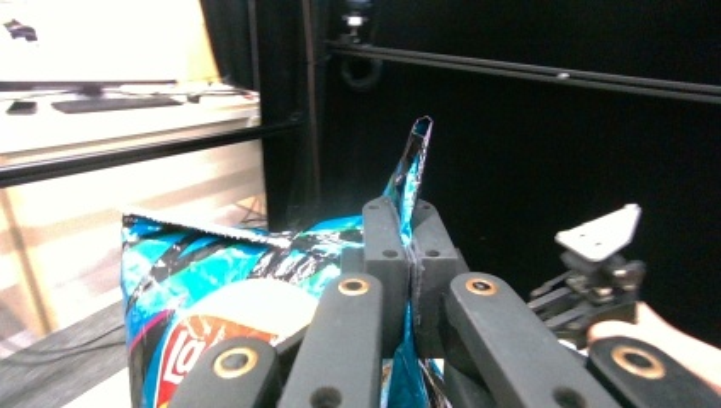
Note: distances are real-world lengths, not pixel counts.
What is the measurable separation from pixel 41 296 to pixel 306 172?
101.8 cm

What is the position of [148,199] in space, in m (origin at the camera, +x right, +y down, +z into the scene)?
(-0.850, -0.014, 1.483)

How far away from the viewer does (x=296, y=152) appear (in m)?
1.538

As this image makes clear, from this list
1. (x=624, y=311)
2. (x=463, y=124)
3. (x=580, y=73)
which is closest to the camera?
(x=624, y=311)

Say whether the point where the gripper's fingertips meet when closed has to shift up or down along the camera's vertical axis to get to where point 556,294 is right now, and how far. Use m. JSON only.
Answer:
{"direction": "down", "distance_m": 0.090}

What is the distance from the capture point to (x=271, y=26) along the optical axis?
1264 millimetres

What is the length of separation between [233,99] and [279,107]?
1.517 ft

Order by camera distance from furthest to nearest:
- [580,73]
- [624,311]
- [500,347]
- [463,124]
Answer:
[463,124] > [580,73] > [624,311] > [500,347]

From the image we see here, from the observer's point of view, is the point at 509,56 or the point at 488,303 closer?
the point at 488,303

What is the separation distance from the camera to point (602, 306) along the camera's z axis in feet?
1.133

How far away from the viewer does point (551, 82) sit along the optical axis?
1113 millimetres

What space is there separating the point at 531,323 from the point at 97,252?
1.646 m

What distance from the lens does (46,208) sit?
1.177 m

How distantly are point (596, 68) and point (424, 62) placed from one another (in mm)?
537

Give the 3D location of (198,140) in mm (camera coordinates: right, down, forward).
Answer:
(-511, -201, 1167)

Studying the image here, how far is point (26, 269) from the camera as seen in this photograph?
3.843 ft

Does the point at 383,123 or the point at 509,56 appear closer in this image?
the point at 509,56

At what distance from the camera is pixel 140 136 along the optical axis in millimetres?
1156

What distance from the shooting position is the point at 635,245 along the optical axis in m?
1.098

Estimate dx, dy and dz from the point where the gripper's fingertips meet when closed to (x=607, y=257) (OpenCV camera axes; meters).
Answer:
(0.224, 0.045, 0.232)

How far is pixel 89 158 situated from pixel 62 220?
463mm

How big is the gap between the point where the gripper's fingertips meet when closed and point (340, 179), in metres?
1.584

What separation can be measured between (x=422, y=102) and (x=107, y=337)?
143.4 cm

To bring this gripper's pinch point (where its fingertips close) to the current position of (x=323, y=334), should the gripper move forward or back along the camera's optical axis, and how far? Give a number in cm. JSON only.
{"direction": "back", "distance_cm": 5.3}

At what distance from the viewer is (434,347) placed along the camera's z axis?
3.29 inches

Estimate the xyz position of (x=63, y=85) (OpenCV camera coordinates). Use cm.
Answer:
(-114.9, -45.8, 142.1)
